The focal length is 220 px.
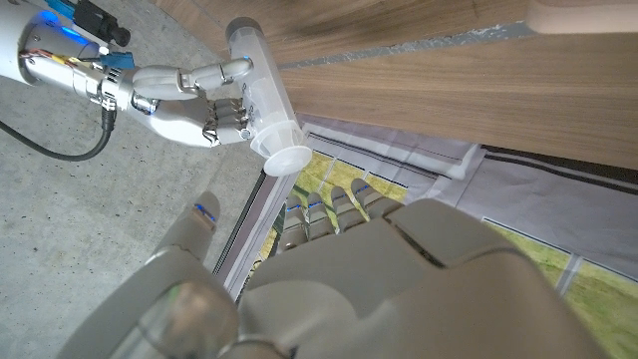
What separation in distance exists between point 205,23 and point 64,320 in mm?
955

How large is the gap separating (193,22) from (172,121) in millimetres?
525

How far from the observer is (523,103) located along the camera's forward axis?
309mm

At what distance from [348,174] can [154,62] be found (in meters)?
0.67

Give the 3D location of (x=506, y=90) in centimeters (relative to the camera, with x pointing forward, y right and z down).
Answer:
(30.3, 26.2, -11.8)

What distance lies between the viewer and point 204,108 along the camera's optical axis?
11.91 inches

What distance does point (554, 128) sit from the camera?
322 mm

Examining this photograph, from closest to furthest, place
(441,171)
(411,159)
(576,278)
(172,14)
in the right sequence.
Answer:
1. (576,278)
2. (441,171)
3. (411,159)
4. (172,14)

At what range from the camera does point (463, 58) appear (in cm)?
29.2

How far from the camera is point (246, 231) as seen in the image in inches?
35.82

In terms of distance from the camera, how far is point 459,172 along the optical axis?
46.5cm

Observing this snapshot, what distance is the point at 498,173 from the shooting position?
42.3 centimetres

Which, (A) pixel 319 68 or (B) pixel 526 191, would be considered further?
(A) pixel 319 68

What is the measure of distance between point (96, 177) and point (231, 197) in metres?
0.43

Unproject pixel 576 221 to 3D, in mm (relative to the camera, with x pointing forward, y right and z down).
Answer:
(335, 394, 52)

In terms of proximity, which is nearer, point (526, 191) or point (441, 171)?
point (526, 191)

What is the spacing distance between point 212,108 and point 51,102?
0.60 m

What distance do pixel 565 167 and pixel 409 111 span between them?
0.27 metres

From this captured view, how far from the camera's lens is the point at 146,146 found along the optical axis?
72.5 cm

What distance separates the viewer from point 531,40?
23.1 centimetres

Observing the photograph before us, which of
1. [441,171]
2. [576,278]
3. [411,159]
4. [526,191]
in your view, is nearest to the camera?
[576,278]

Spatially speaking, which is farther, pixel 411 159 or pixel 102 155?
pixel 102 155

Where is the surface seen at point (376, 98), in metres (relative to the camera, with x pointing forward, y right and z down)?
(0.499, 0.139, -0.177)
